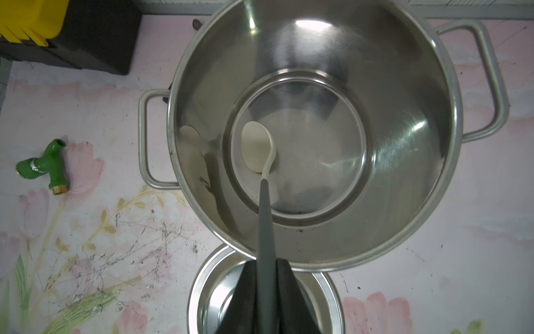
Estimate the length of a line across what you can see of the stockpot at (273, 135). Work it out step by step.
Physical size: about 25.9 cm
Edge pixels: (167, 135), (461, 135)
Size in the image = 461 - 167 = 294 px
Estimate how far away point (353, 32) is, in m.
0.22
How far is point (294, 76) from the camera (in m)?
0.33
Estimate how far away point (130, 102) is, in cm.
39.3
